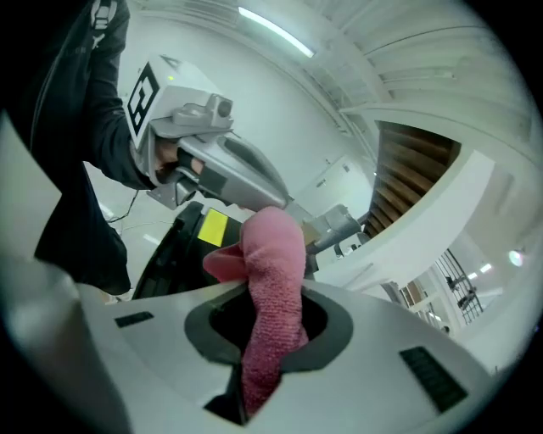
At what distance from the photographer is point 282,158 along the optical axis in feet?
10.000

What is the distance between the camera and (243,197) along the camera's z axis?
0.101m

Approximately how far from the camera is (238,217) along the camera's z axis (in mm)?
2319

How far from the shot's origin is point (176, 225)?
203mm

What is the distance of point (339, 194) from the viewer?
12.022ft

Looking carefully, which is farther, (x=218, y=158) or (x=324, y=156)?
(x=324, y=156)

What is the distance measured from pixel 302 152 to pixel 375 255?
9.236ft

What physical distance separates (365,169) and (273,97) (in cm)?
310.6

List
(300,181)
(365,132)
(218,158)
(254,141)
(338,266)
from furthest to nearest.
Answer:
(300,181)
(254,141)
(365,132)
(338,266)
(218,158)

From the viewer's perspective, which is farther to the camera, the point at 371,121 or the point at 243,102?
the point at 243,102

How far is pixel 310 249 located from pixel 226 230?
230.0 cm

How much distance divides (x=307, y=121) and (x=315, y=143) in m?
0.559

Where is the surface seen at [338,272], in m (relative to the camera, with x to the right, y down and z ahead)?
(0.593, 0.505, 0.980)

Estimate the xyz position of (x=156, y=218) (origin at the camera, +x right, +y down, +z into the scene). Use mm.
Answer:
(-1401, 48, 1289)

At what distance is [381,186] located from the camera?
6.383 ft

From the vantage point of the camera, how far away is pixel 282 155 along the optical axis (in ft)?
9.848

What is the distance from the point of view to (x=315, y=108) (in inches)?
89.72

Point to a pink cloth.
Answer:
(272,271)
